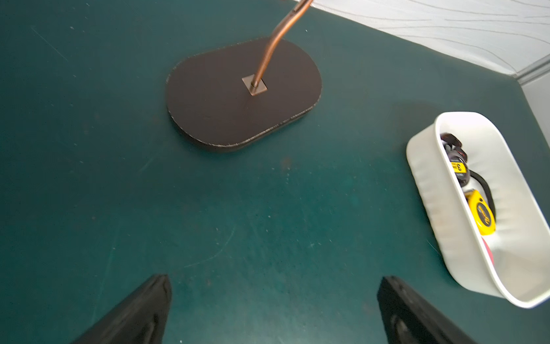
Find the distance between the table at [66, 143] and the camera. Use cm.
The table at [66, 143] sits about 20.8 centimeters away.
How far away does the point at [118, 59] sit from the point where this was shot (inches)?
The camera is 9.7 inches from the point at [118, 59].
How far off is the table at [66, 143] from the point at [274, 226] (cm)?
Roughly 21.7 centimeters.
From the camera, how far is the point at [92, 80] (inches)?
Roughly 9.1 inches from the viewpoint.
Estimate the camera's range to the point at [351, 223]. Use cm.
I'd say 28.6 centimeters.
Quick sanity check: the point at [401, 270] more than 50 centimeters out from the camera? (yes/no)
no
